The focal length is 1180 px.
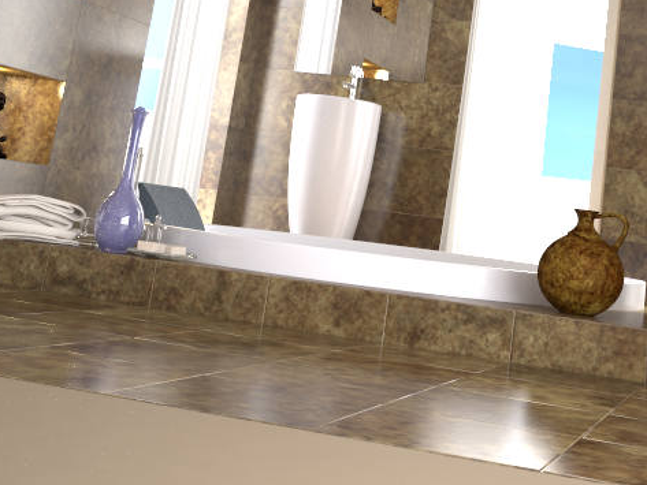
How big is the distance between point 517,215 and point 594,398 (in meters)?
3.78

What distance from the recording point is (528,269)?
15.8 ft

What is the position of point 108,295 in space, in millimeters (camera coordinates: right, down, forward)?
(-576, 128, 3454)

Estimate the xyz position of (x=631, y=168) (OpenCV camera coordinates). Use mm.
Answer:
(1579, -354, 6073)

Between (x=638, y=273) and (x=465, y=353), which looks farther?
(x=638, y=273)

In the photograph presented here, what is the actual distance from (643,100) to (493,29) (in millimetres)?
907

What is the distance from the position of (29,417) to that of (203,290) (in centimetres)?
168

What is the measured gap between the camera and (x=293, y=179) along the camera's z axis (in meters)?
6.33

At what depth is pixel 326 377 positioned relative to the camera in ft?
7.78

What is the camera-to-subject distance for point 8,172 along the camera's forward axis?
4.96 metres

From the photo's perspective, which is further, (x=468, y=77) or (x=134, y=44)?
(x=468, y=77)

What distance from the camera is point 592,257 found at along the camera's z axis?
3097 millimetres

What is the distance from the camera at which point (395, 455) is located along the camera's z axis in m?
1.69

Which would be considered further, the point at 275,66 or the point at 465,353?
the point at 275,66

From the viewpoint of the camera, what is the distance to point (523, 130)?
6254mm

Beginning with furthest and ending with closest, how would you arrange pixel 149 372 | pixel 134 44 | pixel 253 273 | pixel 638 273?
1. pixel 638 273
2. pixel 134 44
3. pixel 253 273
4. pixel 149 372

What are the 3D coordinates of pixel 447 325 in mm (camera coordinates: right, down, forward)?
(316, 205, 3110)

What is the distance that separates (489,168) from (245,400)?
450 cm

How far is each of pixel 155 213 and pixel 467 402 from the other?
2.31 m

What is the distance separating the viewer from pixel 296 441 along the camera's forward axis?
171 cm

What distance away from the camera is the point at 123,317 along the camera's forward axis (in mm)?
3057

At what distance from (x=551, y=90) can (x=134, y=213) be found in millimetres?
18874

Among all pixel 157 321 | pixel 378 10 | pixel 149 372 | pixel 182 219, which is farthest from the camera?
pixel 378 10
